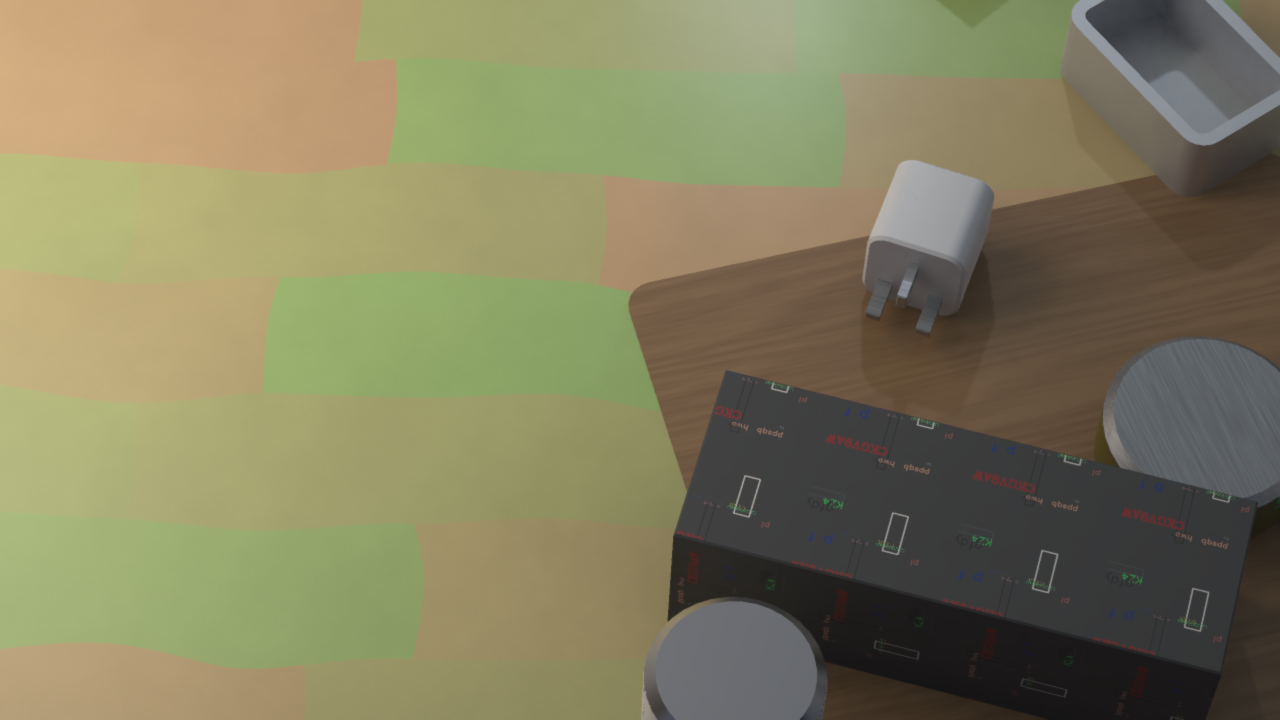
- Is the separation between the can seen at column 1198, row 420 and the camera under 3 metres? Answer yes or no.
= Yes.
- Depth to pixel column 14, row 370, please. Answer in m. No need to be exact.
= 1.5
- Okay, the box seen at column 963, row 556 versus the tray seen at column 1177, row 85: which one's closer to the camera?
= box
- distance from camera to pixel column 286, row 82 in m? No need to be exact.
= 1.6
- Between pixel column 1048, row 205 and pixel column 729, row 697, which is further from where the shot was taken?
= pixel column 1048, row 205
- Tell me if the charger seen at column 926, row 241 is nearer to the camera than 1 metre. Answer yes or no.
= No.
